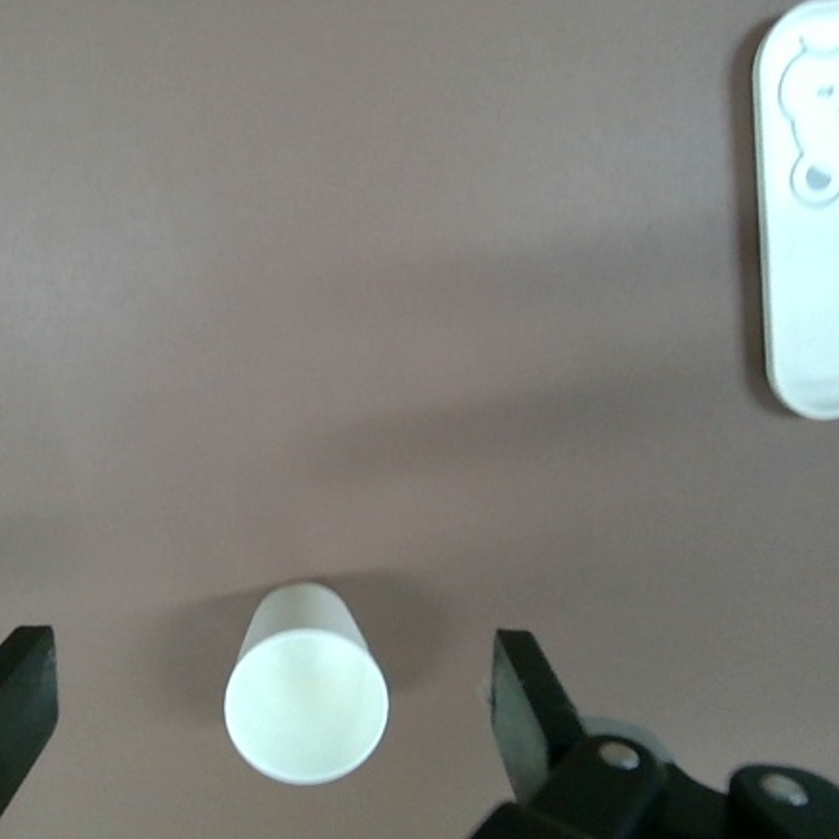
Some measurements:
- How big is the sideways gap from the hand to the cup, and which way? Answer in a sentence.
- Centering the tool tip on the cup calls for a sideways translation of 0.004 m right.
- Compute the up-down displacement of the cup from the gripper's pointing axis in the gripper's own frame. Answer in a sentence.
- In the eye-in-hand camera, the up/down gap between the gripper's aim and the cup is 0.101 m down.
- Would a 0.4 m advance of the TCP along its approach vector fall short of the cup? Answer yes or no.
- no
